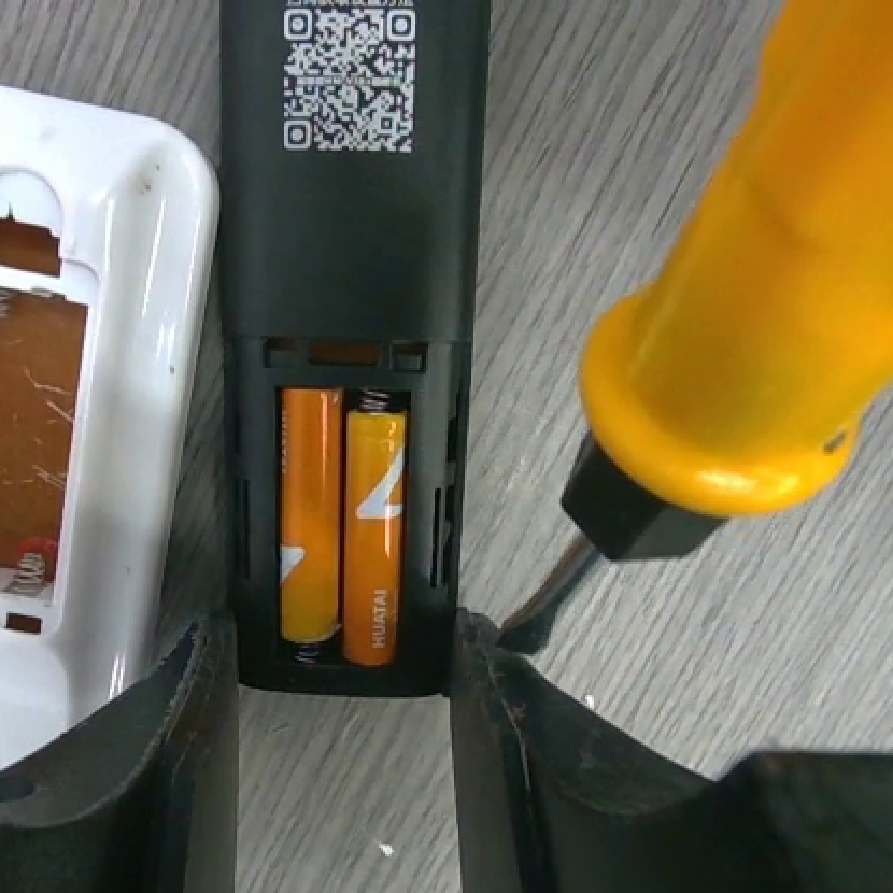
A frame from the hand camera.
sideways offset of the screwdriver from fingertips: right by 2.8 centimetres
